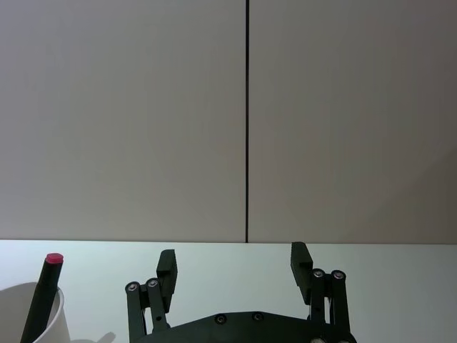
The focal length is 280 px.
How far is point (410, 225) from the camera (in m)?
0.462
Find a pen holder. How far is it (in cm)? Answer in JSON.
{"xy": [16, 296], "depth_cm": 27.3}
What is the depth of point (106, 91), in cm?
39.0
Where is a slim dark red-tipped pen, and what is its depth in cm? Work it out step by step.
Pixel: (36, 325)
Edges: (33, 296), (52, 301)
Apparent size = √((52 − 33)² + (301 − 296)²) = 20 px
Physical size ≈ 1.8 cm
Depth = focal length × physical size / apparent size = 280 × 1.8 / 20 = 25.2 cm
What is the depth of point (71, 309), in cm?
38.2
